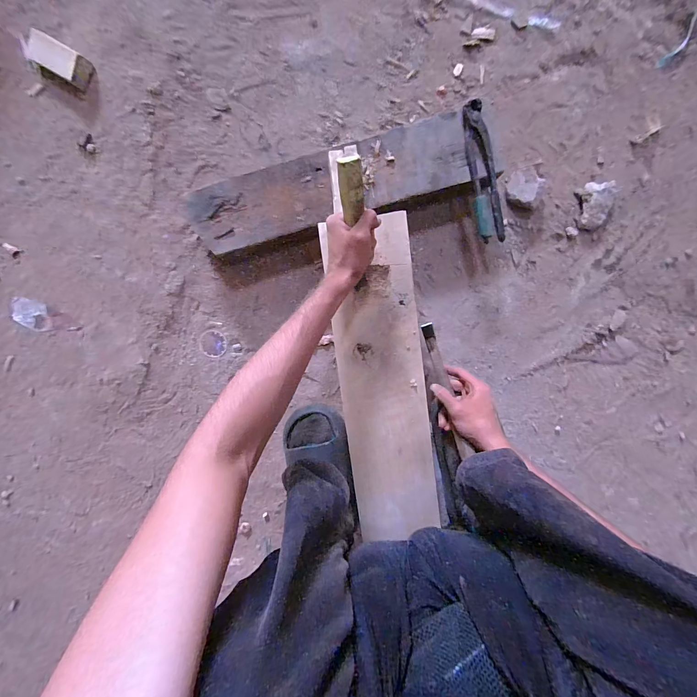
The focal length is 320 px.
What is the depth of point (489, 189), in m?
0.50
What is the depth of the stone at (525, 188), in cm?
56.6
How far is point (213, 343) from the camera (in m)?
0.64
